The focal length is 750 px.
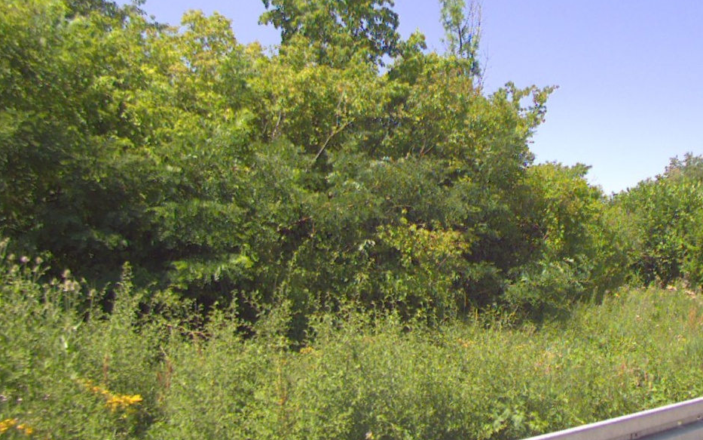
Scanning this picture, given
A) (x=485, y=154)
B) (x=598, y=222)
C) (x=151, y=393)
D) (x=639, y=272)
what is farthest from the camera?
(x=639, y=272)

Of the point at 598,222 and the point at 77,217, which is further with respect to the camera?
the point at 598,222

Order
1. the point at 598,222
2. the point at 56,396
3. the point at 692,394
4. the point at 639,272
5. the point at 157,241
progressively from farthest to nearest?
the point at 639,272 > the point at 598,222 > the point at 157,241 > the point at 692,394 > the point at 56,396

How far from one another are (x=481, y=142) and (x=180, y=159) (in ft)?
26.6

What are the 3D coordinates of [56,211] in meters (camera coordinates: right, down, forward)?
(-3.87, -0.10, 9.99)

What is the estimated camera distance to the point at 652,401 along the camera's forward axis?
820cm

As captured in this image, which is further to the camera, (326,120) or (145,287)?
(326,120)

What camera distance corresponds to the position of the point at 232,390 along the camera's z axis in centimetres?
654

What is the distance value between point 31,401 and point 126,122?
625 cm

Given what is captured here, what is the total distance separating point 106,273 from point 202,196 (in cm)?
167

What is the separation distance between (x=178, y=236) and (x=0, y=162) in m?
2.47

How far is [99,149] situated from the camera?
10.1m

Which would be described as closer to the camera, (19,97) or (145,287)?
(145,287)

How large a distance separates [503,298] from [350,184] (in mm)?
7794

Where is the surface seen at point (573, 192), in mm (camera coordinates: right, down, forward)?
(6450, -742, 21575)

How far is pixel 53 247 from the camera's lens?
11.4m

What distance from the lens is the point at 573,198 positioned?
70.3 feet

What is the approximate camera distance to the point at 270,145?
38.8 feet

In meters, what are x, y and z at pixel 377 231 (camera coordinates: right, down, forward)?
(0.50, 0.23, 14.43)

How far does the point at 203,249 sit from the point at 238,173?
4.63ft

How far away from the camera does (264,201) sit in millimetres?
10645

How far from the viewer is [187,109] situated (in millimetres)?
13598

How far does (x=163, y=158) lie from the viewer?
10.4m
